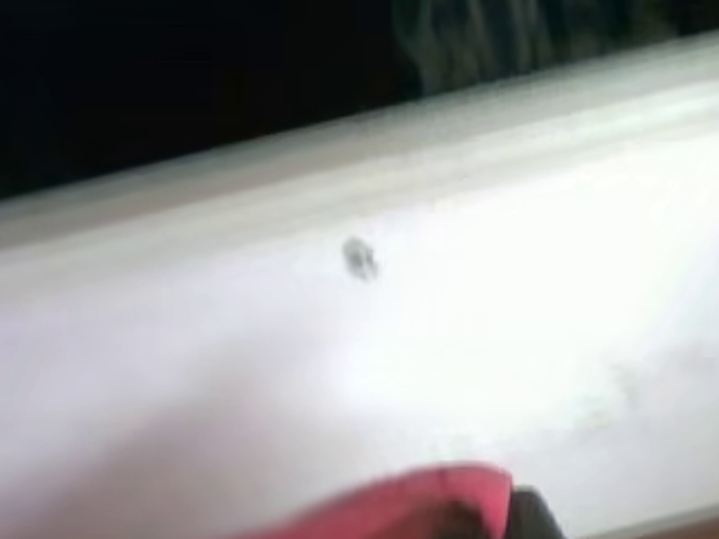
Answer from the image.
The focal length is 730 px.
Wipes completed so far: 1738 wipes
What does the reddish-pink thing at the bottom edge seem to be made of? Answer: It looks like smooth plastic or rubber, though the blur makes it hard to be sure.
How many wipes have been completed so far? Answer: 1738 wipes
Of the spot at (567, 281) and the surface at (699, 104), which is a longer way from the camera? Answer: the spot at (567, 281)
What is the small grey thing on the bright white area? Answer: A small dark mark or speck
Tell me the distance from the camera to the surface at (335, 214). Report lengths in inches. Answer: 16.8 in
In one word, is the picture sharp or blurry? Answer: Blurry
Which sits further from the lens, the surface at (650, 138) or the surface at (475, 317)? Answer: the surface at (475, 317)
